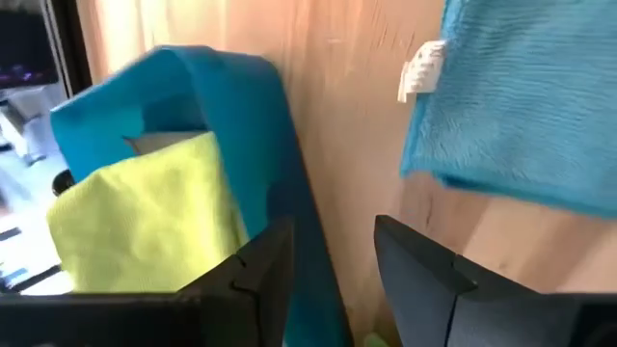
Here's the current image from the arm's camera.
Prompt: what depth is the small white tag @ [422, 66] at
(Unit: centimetres)
Response: Somewhere near 14.2 centimeters.

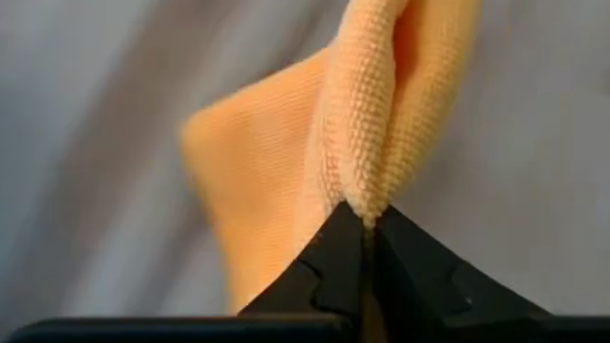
Prompt: what depth is the orange towel @ [363, 177] at
(Unit: centimetres)
Response: Somewhere near 9.9 centimeters.

